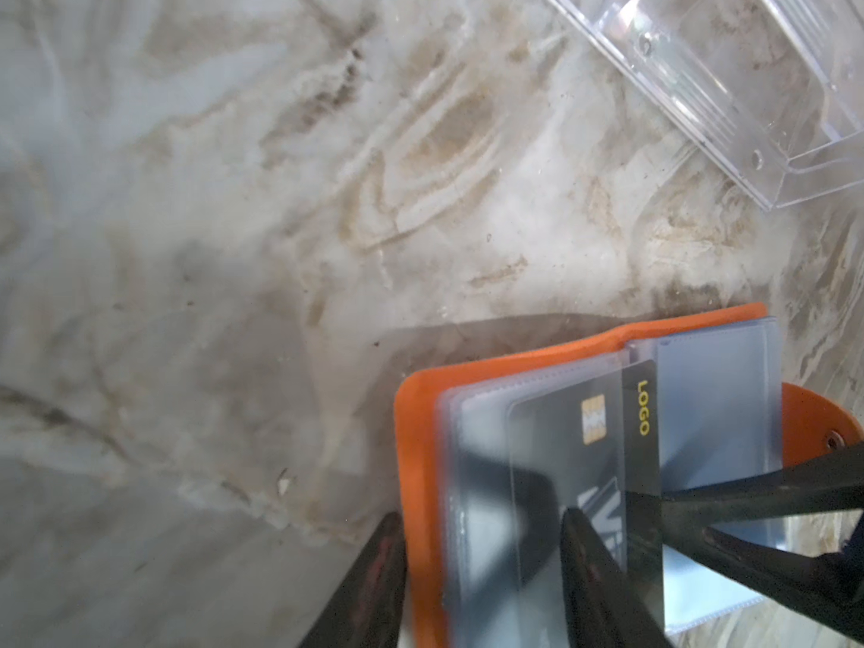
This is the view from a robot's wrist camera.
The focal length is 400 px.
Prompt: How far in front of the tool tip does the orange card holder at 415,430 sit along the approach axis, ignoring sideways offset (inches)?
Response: Around 0.5 in

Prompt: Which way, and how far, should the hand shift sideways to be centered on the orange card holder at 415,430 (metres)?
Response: 0.015 m left

